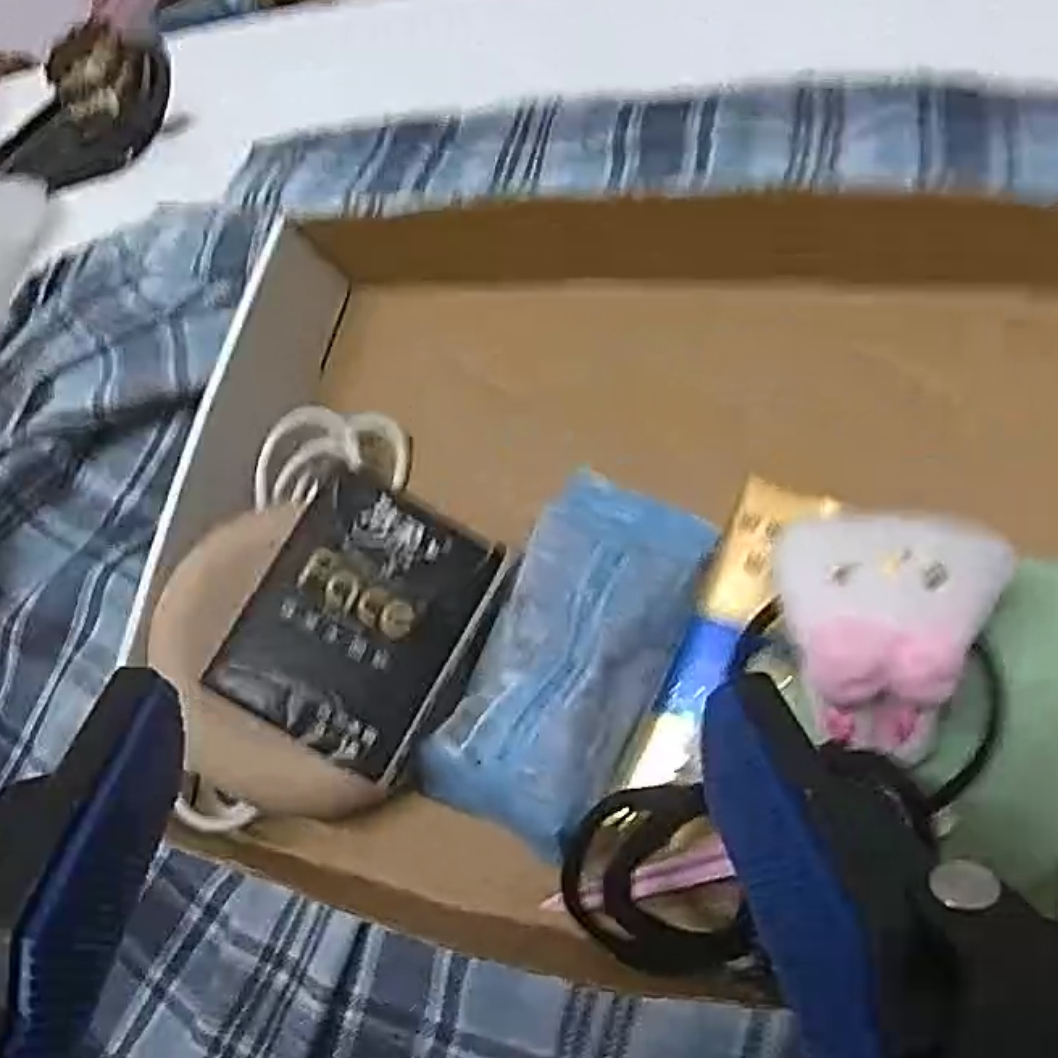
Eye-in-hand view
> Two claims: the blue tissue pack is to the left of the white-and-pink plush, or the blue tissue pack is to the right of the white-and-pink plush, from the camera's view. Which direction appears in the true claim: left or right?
Left
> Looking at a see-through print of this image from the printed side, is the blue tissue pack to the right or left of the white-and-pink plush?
Left
